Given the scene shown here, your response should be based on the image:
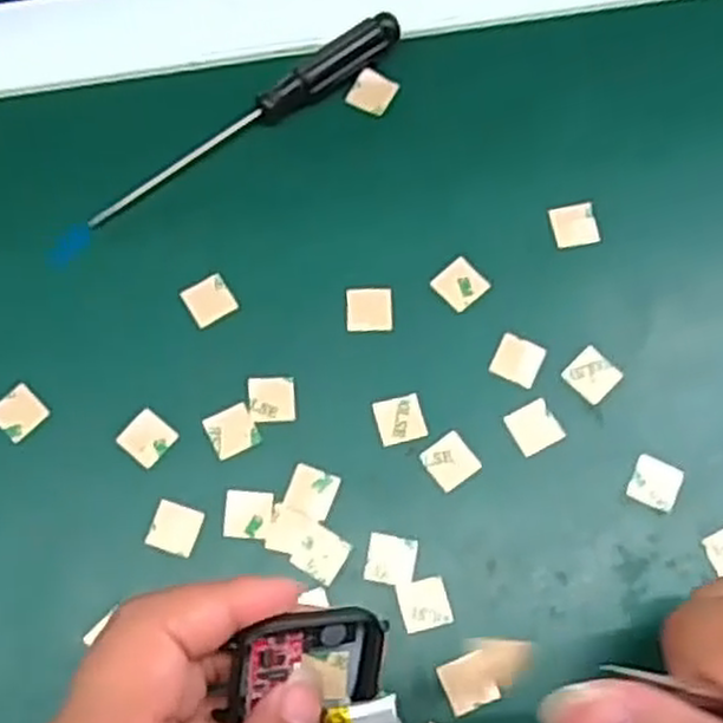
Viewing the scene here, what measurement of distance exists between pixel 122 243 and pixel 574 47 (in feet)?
0.635

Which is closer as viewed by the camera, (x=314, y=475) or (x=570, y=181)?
(x=314, y=475)

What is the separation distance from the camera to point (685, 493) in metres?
0.295

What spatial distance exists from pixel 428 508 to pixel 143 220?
144mm

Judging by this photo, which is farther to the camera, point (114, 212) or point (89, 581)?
point (114, 212)

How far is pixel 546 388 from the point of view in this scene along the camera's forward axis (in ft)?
1.004

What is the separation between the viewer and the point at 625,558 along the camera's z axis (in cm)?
28.8

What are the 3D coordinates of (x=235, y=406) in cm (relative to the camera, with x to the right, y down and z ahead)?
(-4.3, 1.5, 29.9)

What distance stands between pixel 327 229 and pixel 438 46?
0.085m

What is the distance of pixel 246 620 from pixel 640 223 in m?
0.204

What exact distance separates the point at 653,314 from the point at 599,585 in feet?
0.317

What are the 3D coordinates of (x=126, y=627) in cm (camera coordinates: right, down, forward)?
(-5.6, 6.4, 20.7)

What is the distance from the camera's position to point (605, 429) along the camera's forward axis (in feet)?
0.993

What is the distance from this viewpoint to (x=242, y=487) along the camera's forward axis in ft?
0.953

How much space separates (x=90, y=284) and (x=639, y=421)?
0.195 m

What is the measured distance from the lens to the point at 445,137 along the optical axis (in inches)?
13.26

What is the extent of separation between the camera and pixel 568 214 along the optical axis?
32.7cm

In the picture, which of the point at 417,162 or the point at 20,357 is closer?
the point at 20,357

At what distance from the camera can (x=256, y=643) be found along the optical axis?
0.231 m

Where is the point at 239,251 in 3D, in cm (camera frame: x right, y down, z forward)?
(-4.4, -3.9, 31.8)

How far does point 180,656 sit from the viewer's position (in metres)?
0.210
